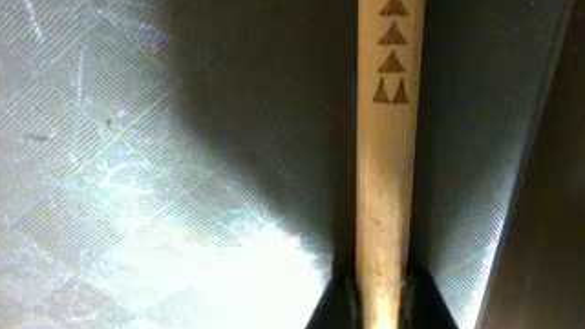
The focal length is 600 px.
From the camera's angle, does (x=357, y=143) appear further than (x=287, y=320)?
No

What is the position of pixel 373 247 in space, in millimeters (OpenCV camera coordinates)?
(12, 12, 86)

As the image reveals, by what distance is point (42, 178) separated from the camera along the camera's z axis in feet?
0.30

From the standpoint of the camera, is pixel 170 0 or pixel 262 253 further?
pixel 262 253

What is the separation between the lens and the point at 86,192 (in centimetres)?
9.1

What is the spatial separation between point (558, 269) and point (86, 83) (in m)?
0.07

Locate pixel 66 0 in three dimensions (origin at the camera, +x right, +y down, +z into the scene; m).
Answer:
(-0.027, -0.020, 0.074)

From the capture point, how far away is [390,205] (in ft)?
0.27

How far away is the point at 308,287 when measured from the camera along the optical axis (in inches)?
3.85

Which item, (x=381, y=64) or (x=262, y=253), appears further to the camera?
(x=262, y=253)

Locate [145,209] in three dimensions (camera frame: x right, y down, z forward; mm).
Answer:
(-21, 6, 91)

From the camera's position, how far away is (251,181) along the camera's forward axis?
0.284 feet

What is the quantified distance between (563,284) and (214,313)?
0.184ft

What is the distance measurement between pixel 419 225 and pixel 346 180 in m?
0.01

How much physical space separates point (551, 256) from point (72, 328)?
0.08 m

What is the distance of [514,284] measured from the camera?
0.09 metres

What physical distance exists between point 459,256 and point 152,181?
4.7 cm

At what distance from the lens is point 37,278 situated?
0.10 meters

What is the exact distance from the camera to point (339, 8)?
71 millimetres

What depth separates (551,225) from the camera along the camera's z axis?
84mm

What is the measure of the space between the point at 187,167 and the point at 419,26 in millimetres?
38
